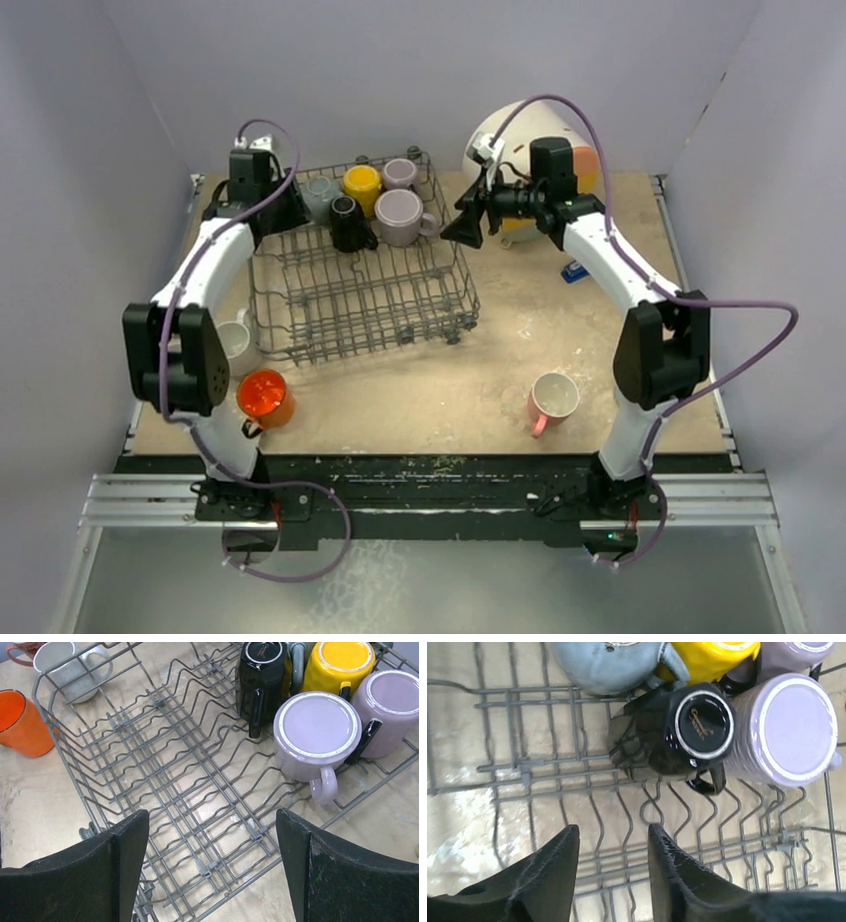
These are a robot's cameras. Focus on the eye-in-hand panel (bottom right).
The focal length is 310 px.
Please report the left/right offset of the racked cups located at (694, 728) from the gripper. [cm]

right: 5.3 cm

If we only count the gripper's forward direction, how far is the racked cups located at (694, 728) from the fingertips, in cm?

8.7 cm

